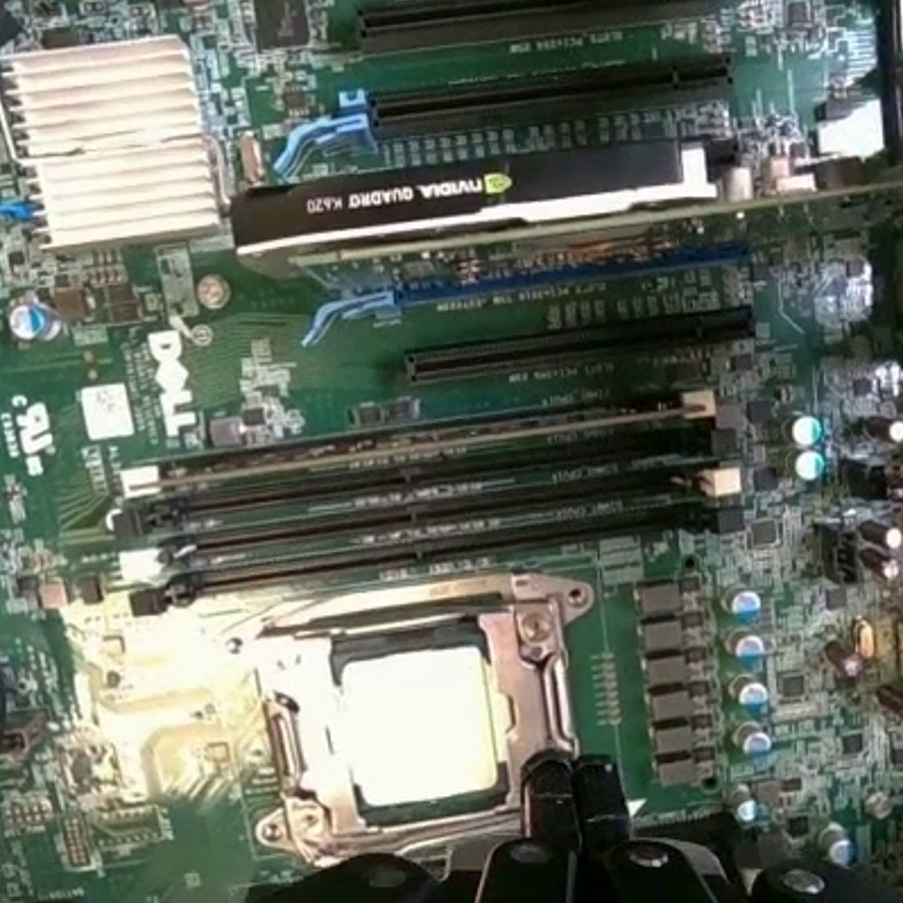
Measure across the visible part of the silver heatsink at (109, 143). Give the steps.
True size ~ 4.5 cm
Edge pixels: (98, 43), (121, 243)
Size in pixels = sqrt((121 - 98)**2 + (243 - 43)**2) = 201 px
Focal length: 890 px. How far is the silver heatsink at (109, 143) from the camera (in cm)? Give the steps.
Depth = focal length * true size / size in pixels = 890 * 4.5 / 201 = 19.9 cm
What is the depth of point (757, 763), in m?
0.257
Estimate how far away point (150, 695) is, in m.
0.242
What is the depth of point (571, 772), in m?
0.141
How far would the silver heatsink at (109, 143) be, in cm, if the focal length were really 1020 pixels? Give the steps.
Depth = focal length * true size / size in pixels = 1020 * 4.5 / 201 = 22.8 cm
